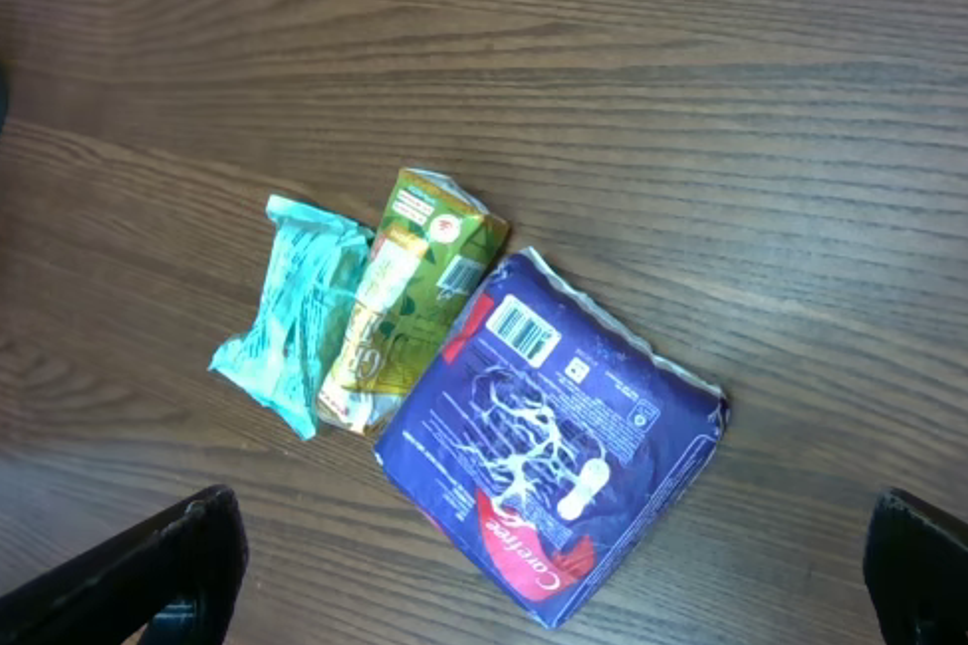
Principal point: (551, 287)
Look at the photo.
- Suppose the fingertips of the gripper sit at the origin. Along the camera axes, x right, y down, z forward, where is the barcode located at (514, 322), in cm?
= (-1.7, -1.9, 19.8)
